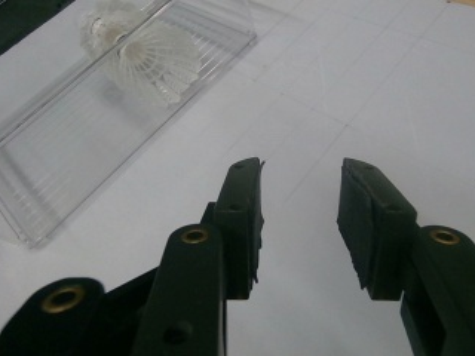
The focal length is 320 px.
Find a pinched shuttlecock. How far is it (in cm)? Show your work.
Location: (164, 79)
Endpoints: (82, 24), (195, 80)
Size in pixels = sqrt((195 - 82)^2 + (80 - 24)^2) = 126 px
True size: about 10.5 cm
Distance from the camera = focal length * true size / size in pixels = 320 * 10.5 / 126 = 26.7 cm
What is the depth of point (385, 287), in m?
0.080
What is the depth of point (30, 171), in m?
0.270
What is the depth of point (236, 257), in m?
0.078
